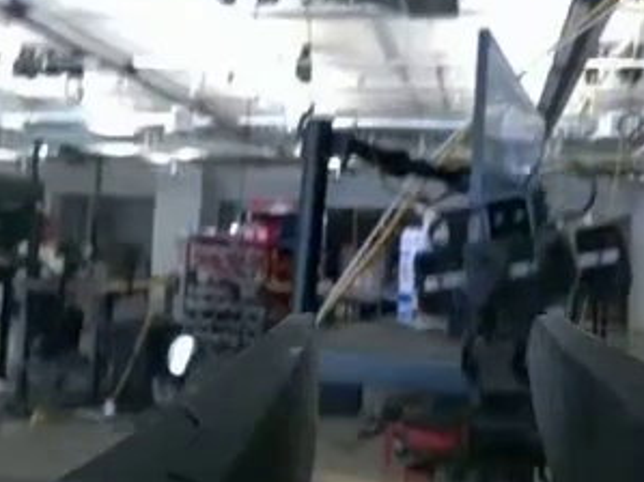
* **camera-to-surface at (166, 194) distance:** 4.42 m
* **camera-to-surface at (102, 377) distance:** 3.73 m
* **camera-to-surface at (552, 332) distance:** 0.10 m
